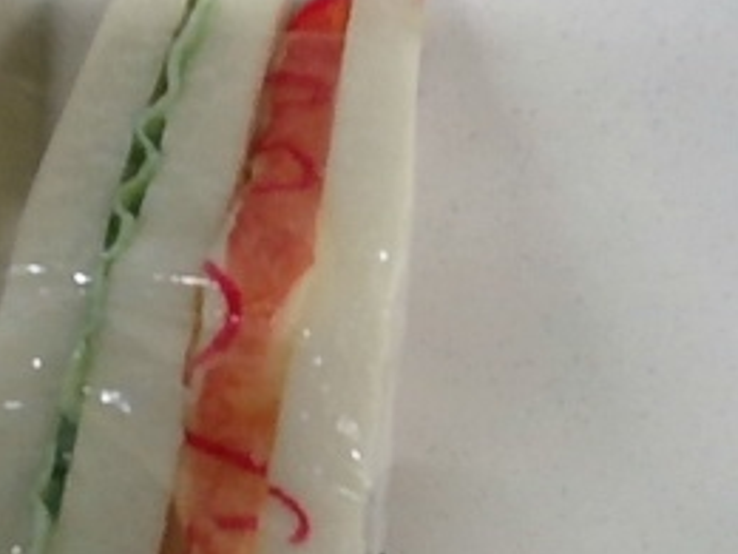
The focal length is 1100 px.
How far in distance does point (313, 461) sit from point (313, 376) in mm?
11

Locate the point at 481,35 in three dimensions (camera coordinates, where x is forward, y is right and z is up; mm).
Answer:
(183, 18, 40)

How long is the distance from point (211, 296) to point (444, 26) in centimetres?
7.0

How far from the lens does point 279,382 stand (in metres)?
0.135

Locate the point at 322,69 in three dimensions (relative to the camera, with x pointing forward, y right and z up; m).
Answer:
(0.162, -0.007, 0.031)

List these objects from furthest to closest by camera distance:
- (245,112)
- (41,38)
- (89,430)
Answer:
(41,38), (245,112), (89,430)

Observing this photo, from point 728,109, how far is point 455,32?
4.7 centimetres

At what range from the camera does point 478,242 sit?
192 millimetres

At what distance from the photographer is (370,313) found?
0.142 m

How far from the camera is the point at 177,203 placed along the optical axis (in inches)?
5.69

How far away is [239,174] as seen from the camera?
14.8 centimetres

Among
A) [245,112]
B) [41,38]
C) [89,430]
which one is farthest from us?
[41,38]

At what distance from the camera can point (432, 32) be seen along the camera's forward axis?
0.183 meters

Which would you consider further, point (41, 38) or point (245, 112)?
point (41, 38)

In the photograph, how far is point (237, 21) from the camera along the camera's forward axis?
0.167 metres

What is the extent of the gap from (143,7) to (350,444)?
79 millimetres

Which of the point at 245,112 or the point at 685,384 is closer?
the point at 245,112

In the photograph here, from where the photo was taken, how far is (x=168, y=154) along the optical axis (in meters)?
0.149

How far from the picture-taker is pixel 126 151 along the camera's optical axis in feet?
0.491

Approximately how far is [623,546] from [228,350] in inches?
4.12

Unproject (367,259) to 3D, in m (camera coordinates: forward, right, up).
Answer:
(0.146, 0.000, 0.002)

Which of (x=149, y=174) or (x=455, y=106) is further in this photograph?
(x=455, y=106)

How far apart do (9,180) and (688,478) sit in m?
0.131
